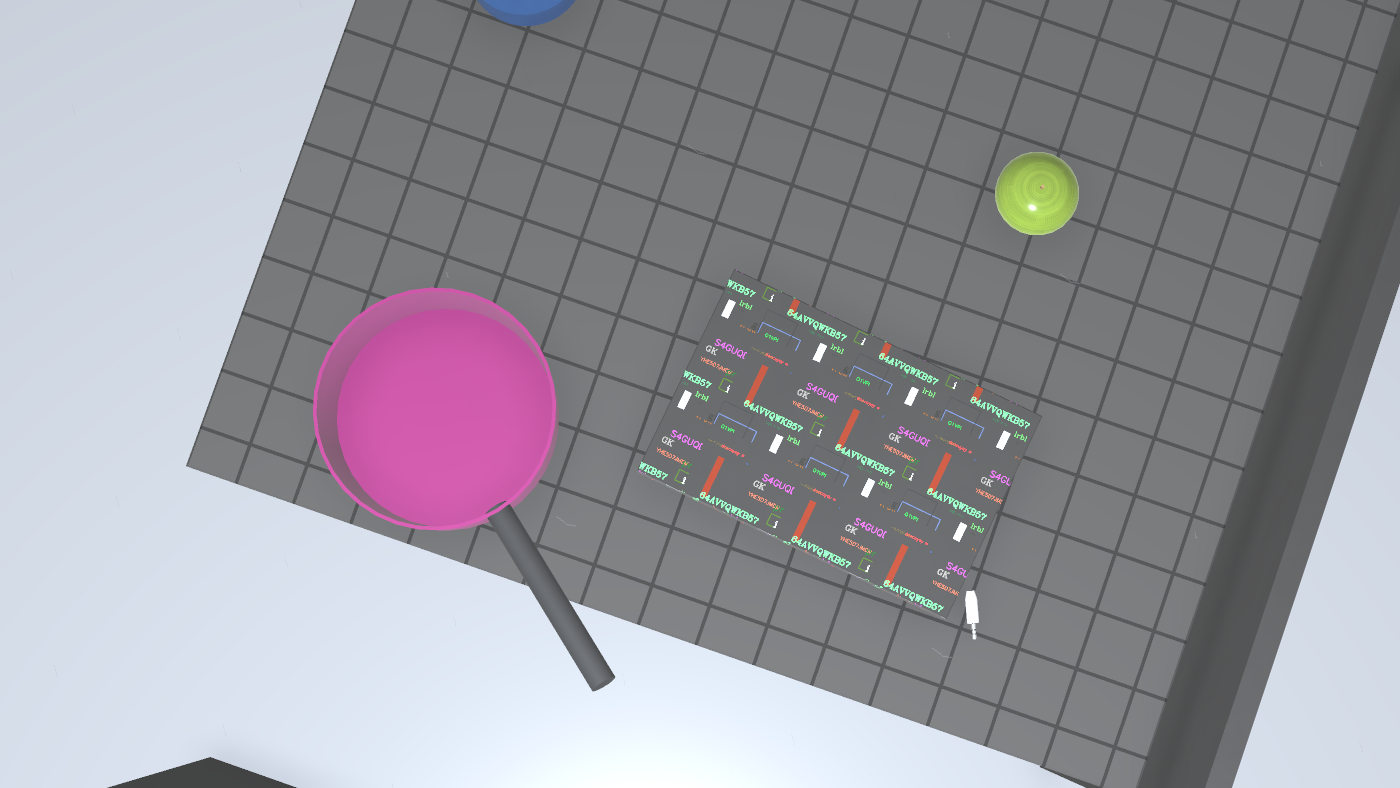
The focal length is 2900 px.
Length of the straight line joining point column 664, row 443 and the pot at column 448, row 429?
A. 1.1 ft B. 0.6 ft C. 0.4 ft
B
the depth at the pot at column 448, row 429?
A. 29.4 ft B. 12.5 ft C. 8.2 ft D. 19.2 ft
C
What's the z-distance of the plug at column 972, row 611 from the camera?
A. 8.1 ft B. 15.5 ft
A
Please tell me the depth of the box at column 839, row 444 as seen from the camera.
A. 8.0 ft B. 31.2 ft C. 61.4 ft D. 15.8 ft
A
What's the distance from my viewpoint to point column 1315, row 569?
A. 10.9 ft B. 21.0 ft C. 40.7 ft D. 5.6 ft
A
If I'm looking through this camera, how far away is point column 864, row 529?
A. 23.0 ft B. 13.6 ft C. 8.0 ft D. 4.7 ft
C
